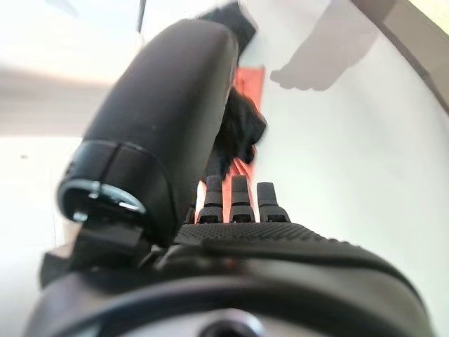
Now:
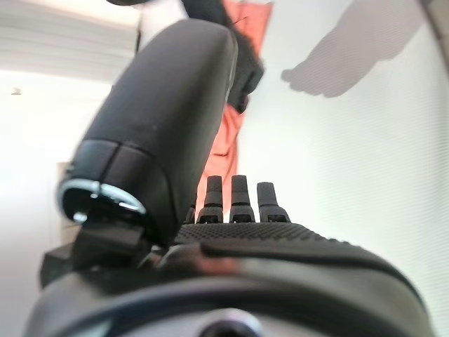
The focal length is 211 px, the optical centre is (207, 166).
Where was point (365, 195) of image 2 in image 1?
[397, 236]
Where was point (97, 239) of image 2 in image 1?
on the gripper
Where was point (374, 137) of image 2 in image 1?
[391, 174]
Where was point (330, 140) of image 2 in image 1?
[347, 181]
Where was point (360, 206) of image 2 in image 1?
[394, 247]
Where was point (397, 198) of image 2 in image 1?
[430, 235]
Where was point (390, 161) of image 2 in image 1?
[414, 198]
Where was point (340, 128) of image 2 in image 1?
[355, 168]
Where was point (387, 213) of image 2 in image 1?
[424, 253]
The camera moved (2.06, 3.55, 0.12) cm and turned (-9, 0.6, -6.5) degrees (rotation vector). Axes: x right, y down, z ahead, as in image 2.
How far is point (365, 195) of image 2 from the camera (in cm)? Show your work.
In image 1: (397, 236)
Lens distortion: small
Without the rotation = (397, 236) rotated by (9, -0.6, 6.5) degrees = (378, 220)
Parallax in y = 220 - 195 = 25 px
Pixels from centre = 220 - 166 = 54 px
Depth = (focal length · move down - pixels from centre · move ahead) / parallax = (211 · 3.55 - 54 · 0.12) / 25 = (749.05 - 6.48) / 25 = 742.57 / 25 = 29.7 cm
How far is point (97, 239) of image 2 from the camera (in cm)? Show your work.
In image 1: it moves with the camera, so can't triangulate
Depth by eye ≈ 4.9 cm
